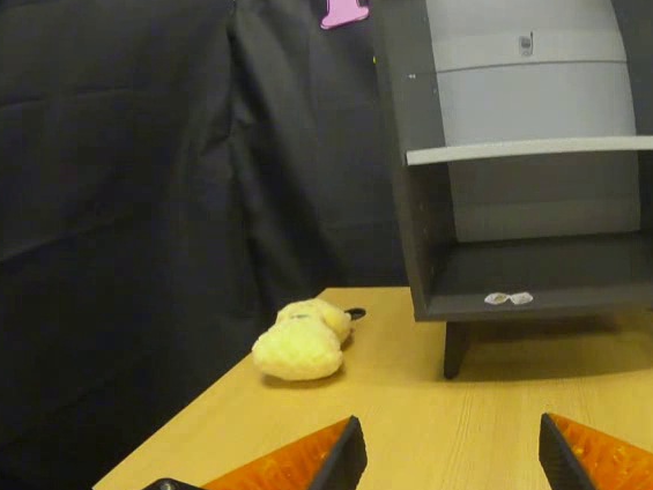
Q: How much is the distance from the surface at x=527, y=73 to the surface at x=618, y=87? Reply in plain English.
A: The straight-line distance between the surface at x=527, y=73 and the surface at x=618, y=87 is 0.166 m.
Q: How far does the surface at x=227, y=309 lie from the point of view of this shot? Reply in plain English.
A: From the viewpoint of this photo, the surface at x=227, y=309 is 1.035 m away.
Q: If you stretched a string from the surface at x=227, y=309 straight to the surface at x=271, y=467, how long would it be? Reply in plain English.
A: A straight line from the surface at x=227, y=309 to the surface at x=271, y=467 would be 0.973 m long.
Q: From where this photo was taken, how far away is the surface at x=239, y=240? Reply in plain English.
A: From the lens, the surface at x=239, y=240 is about 1.106 m away.
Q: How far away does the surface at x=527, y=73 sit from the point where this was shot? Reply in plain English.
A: Along the camera's viewing axis, the surface at x=527, y=73 is 0.520 m out.
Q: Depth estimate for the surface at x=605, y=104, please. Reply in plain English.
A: The range from the camera to the surface at x=605, y=104 is 0.473 m.
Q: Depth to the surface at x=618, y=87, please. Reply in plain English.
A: In this image, the depth of the surface at x=618, y=87 is roughly 0.450 m.
